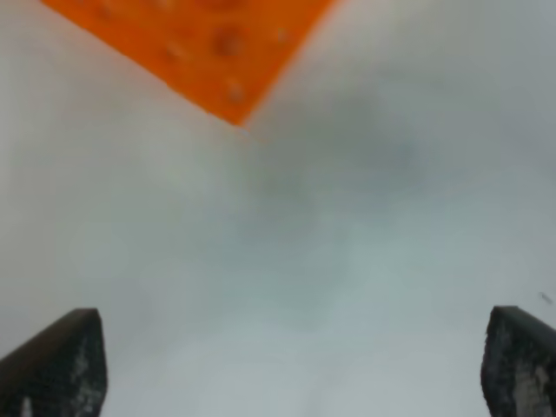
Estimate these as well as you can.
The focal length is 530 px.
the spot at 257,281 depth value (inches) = 9.2
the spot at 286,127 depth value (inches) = 9.8
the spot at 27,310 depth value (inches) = 8.9
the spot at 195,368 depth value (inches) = 8.8
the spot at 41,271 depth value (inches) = 9.1
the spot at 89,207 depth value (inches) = 9.3
